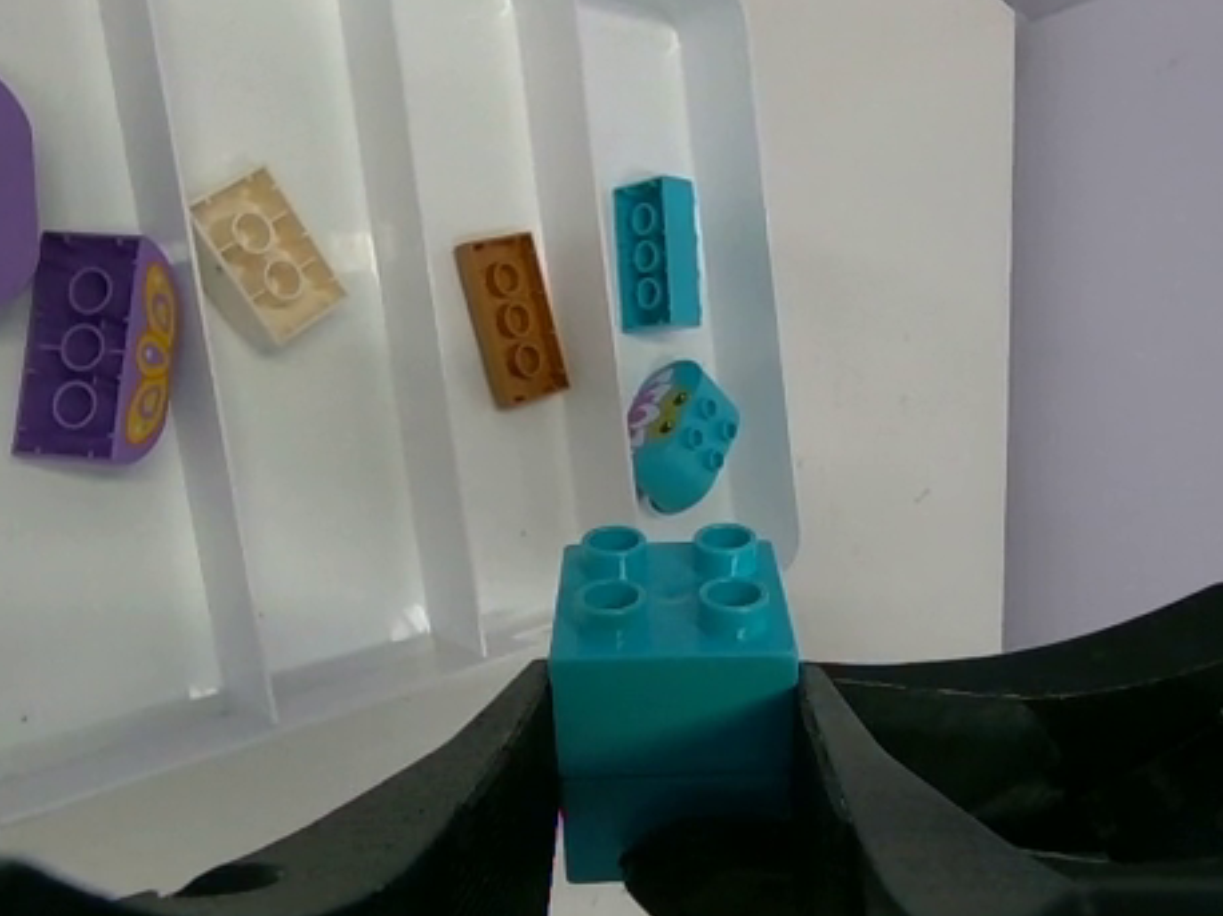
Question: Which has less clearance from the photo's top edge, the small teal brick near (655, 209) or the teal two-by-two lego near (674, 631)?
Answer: the small teal brick

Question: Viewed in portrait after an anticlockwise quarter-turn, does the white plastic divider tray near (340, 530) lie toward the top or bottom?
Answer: bottom

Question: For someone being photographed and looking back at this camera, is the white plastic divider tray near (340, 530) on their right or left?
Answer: right

